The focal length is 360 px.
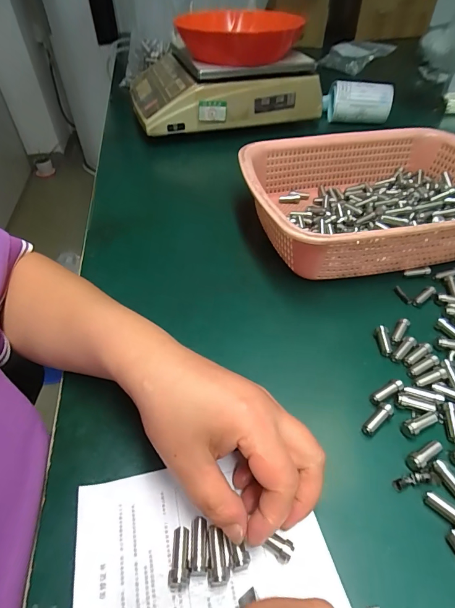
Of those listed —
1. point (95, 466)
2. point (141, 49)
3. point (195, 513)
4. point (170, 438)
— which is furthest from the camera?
point (141, 49)

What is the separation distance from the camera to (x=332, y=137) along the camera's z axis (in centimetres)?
45.9

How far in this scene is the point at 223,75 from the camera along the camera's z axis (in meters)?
0.59

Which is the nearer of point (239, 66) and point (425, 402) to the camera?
point (425, 402)

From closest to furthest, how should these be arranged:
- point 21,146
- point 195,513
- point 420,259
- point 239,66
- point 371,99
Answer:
point 195,513
point 420,259
point 239,66
point 371,99
point 21,146

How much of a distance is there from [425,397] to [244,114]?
55.0 centimetres

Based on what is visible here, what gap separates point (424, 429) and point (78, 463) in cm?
24.1

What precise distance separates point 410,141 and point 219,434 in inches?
18.94

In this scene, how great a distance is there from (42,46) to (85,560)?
261.5cm

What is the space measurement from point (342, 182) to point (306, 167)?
6.2cm

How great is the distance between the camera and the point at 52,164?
2.16 m

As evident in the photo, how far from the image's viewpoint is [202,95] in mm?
601

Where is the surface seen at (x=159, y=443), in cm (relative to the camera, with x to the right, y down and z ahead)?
(-3.8, 7.7, 19.9)

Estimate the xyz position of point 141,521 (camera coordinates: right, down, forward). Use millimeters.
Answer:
(-52, 131, 217)

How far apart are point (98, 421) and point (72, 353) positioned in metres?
0.06

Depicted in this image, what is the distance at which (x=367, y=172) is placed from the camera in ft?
1.64

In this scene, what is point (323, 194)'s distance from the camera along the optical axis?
478 millimetres

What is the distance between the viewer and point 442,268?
380 millimetres

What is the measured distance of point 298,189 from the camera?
1.608ft

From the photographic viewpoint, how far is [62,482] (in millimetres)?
233

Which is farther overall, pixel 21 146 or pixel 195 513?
pixel 21 146

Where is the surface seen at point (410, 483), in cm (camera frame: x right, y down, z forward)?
(11.7, 11.5, 23.1)

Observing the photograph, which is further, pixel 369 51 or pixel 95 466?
pixel 369 51
